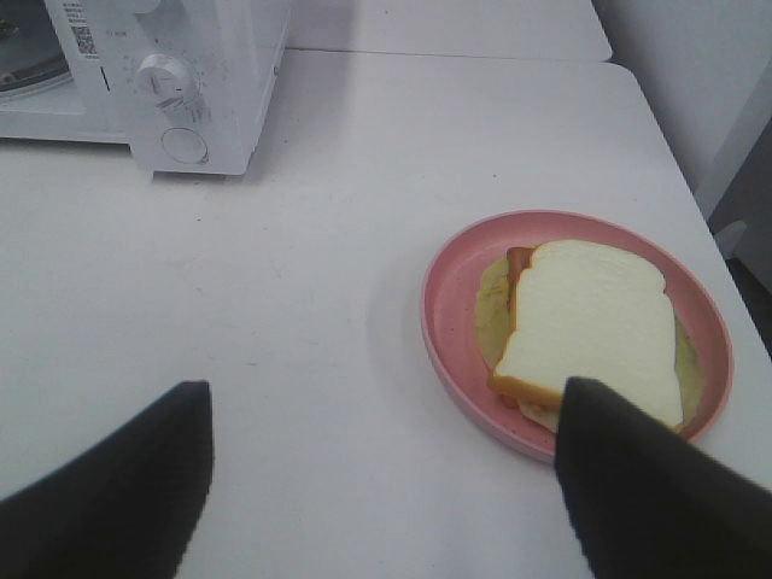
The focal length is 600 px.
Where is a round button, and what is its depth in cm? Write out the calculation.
Pixel: (183, 144)
Opposite edges: (163, 145), (205, 145)
Span in the image = 205 - 163 = 42 px
Physical span ~ 3.5 cm
Depth = focal length * physical span / span in the image = 600 * 3.5 / 42 = 50.0 cm
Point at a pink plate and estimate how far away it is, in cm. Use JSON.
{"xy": [451, 282], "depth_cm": 45.1}
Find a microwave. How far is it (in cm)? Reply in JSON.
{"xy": [170, 79], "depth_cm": 43.5}
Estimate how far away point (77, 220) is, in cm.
50.3
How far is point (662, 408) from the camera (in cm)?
35.2
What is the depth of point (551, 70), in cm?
68.5
